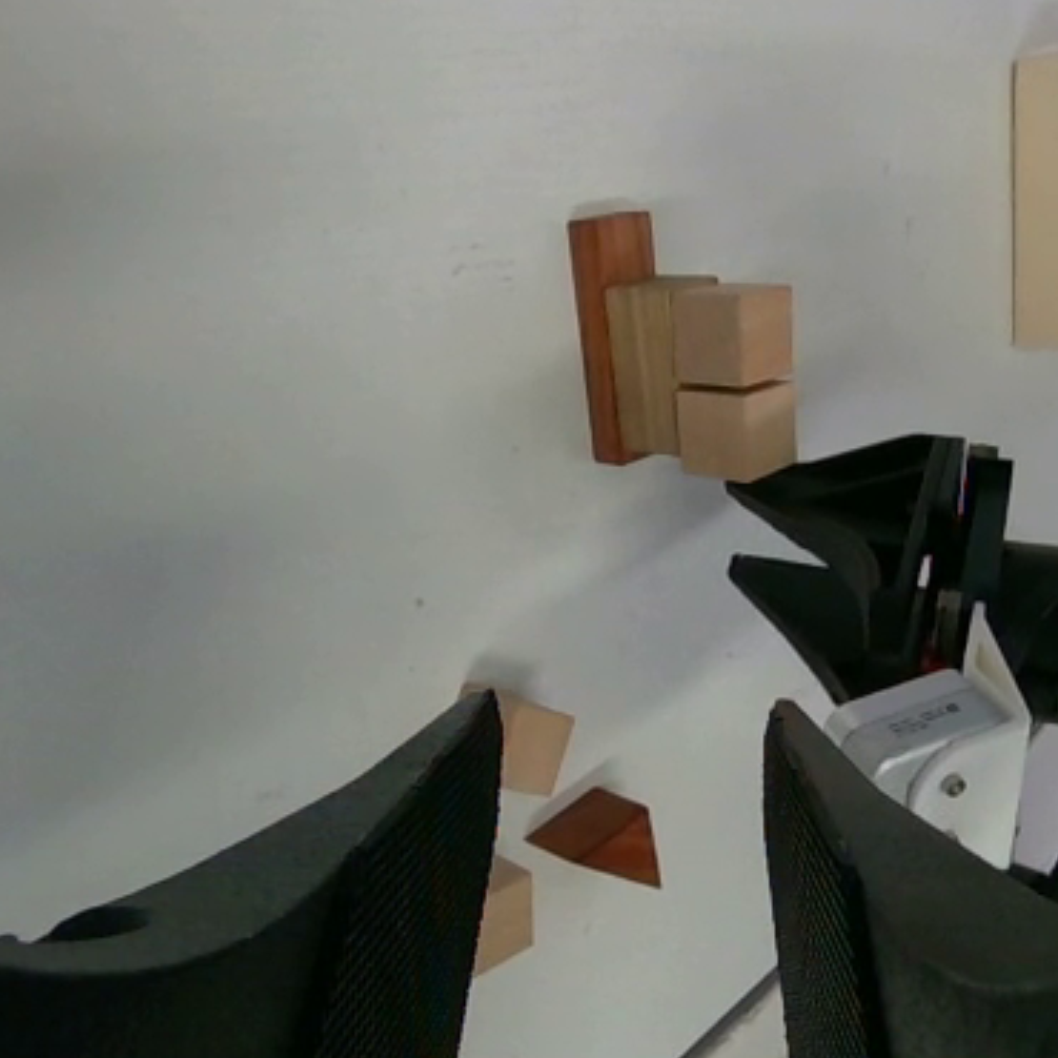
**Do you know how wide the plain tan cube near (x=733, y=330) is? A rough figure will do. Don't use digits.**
four centimetres

